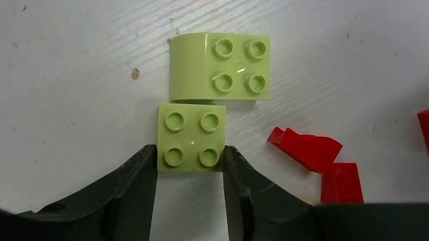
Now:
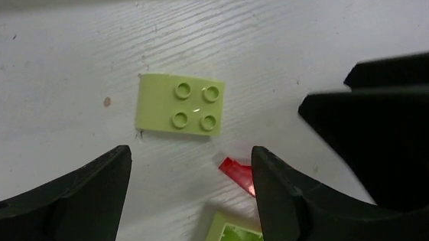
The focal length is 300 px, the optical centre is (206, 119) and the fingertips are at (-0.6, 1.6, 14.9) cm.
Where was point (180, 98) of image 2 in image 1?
[222, 58]
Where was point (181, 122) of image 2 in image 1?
[225, 86]
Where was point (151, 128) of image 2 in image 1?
[189, 97]
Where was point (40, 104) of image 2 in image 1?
[60, 82]
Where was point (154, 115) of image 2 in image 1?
[193, 81]
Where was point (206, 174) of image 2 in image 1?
[254, 148]
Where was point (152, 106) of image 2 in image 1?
[189, 71]
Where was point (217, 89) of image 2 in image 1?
[263, 44]
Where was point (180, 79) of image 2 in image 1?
[220, 37]
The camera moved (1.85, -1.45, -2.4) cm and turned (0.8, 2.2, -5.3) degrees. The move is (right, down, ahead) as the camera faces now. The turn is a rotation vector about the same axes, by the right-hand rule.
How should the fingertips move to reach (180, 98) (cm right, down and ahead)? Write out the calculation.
In image 1: (222, 58)
Lens distortion: small
With the camera's turn undone = (222, 58) rotated by (-0.8, -2.2, 5.3) degrees = (216, 64)
Shift in x = 216 - 180 = 36 px
Pixels from centre = 216 - 206 = 10 px
Depth = (focal length · move right - pixels from centre · move ahead) / shift = (300 · 1.85 - 10 · (-2.4)) / 36 = (555 - (-24)) / 36 = 579 / 36 = 16.1 cm
Right of the camera = (x - centre x) · depth / focal length = (180 - 206) · 16.1 / 300 = -1.4 cm
Down from the camera = (y - centre y) · depth / focal length = (98 - 119) · 16.1 / 300 = -1.1 cm
From the fingertips = (right, down, depth) - fingertips = (-1.4, -1.1, 16.1) - (-0.6, 1.6, 14.9) = (-0.8, -2.7, 1.2) cm
Between the fingers? no
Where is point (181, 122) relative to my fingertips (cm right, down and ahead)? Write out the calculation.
In image 1: (225, 86)
Lens distortion: small
With the camera's turn undone = (225, 86) rotated by (-0.8, -2.2, 5.3) degrees = (216, 92)
Shift in x = 216 - 181 = 35 px
Pixels from centre = 216 - 206 = 10 px
Depth = (focal length · move right - pixels from centre · move ahead) / shift = (300 · 1.85 - 10 · (-2.4)) / 35 = (555 - (-24)) / 35 = 579 / 35 = 16.5 cm
Right of the camera = (x - centre x) · depth / focal length = (181 - 206) · 16.5 / 300 = -1.4 cm
Down from the camera = (y - centre y) · depth / focal length = (122 - 119) · 16.5 / 300 = 0.2 cm
From the fingertips = (right, down, depth) - fingertips = (-1.4, 0.2, 16.5) - (-0.6, 1.6, 14.9) = (-0.8, -1.4, 1.6) cm
Between the fingers? no
